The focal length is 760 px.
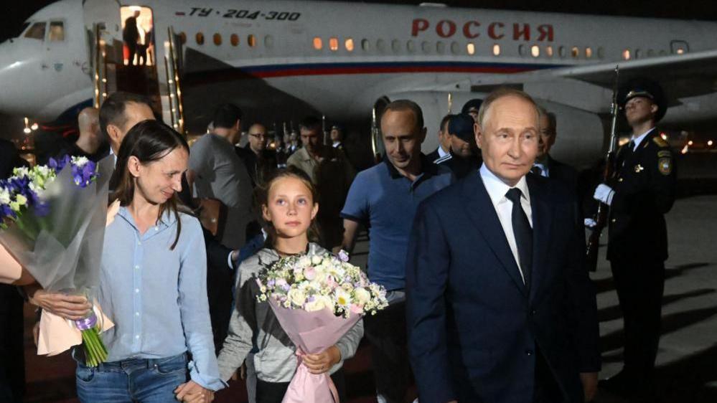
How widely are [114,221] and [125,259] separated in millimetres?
158

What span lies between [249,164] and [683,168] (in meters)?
24.4

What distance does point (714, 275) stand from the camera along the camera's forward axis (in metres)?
8.97

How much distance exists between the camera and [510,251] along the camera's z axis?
102 inches

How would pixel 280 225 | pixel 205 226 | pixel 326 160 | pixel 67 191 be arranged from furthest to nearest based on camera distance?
1. pixel 326 160
2. pixel 205 226
3. pixel 280 225
4. pixel 67 191

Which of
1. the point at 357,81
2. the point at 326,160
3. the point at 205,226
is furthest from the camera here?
the point at 357,81

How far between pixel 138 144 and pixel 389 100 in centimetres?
1196

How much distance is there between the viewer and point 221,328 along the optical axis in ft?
17.8

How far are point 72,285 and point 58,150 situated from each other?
4885 millimetres

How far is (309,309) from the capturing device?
2.62 metres

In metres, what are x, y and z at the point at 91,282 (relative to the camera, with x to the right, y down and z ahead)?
(-0.90, 0.28, 2.58)

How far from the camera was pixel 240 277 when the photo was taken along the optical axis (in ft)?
10.2

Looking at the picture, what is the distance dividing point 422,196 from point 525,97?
1420 millimetres

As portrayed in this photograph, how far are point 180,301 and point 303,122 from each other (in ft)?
15.0

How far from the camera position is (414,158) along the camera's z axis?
4.03 metres

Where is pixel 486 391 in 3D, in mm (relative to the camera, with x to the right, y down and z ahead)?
(437, 652, 2609)

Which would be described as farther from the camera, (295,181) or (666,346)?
(666,346)

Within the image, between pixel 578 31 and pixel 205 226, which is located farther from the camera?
pixel 578 31

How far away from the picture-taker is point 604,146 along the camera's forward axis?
14.9m

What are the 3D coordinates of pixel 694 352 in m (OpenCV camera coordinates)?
(2.63, 1.18, 5.96)

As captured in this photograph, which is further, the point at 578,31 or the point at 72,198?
the point at 578,31

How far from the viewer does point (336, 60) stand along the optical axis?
15.6 meters

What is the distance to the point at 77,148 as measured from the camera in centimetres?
581
